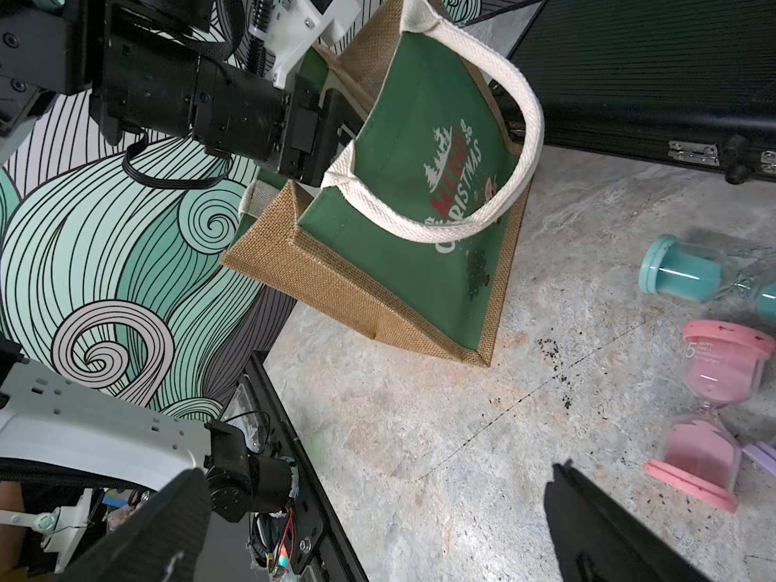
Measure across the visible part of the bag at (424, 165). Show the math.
Real size ≈ 29.5 cm
Edge pixels: (345, 324), (484, 46)
Size in the image = √((484 - 345)² + (324 - 46)²) = 311 px
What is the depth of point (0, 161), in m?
0.219
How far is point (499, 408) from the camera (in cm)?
34.0
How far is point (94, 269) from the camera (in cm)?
57.5
